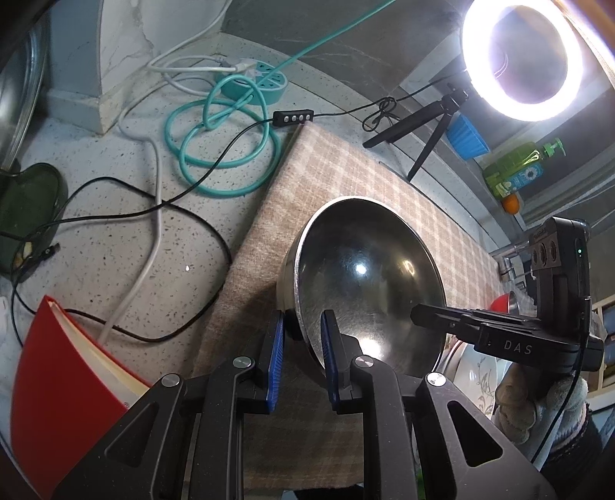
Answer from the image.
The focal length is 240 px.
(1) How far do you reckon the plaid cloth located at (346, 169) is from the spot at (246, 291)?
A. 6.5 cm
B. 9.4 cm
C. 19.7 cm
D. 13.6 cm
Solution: C
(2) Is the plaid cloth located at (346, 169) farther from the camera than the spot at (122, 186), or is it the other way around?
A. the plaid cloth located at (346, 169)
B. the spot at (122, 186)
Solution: A
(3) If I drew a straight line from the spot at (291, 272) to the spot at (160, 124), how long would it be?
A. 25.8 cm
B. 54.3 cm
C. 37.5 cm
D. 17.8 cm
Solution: A
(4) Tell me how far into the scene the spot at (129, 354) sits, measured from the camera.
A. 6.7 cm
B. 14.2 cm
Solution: B
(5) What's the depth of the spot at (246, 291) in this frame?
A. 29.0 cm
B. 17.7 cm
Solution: B
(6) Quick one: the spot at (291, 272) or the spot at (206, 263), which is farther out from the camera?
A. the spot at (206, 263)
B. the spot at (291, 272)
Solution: A
